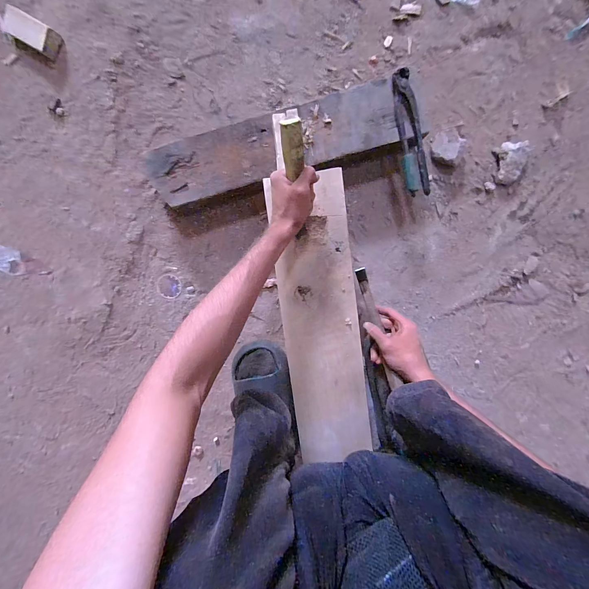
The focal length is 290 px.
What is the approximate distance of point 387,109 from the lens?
1.678 ft

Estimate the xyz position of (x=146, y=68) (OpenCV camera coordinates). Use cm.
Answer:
(-29.2, -44.7, 55.5)

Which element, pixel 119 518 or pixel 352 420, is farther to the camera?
pixel 352 420

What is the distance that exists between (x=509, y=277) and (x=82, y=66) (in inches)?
37.69

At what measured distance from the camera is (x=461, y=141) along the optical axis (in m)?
0.561

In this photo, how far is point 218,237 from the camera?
617mm

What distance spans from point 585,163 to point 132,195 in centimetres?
94.2

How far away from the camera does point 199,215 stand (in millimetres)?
603

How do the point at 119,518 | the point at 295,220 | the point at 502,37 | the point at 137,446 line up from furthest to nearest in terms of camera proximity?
1. the point at 502,37
2. the point at 295,220
3. the point at 137,446
4. the point at 119,518

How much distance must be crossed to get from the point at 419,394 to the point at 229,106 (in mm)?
620

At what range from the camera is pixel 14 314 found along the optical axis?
24.39 inches

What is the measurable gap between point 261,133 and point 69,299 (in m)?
0.533

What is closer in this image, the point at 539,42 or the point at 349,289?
the point at 349,289

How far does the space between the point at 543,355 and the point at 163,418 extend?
30.29 inches

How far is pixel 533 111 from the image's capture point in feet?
1.891

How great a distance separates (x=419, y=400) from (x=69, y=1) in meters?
0.914

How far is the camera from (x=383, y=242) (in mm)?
616

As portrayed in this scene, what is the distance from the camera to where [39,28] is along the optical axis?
0.533m

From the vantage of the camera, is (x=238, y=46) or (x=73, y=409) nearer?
(x=238, y=46)

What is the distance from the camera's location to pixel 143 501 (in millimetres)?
189

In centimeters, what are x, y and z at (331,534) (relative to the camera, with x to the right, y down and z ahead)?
(4.6, 29.9, 36.4)

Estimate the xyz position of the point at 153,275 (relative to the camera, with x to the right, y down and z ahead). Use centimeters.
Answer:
(-31.2, -4.3, 62.6)

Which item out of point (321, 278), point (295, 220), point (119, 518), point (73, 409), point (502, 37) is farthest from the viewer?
point (73, 409)
